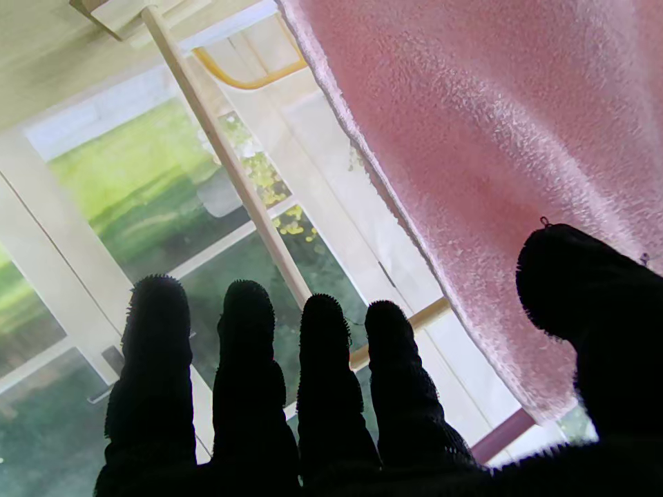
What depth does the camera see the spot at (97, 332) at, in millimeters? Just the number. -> 442
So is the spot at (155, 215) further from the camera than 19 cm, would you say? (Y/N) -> Y.
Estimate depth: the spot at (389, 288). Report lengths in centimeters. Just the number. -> 53.3
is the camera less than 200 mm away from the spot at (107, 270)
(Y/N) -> N.
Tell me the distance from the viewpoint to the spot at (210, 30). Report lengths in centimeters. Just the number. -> 44.1
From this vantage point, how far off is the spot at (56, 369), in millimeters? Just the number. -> 432
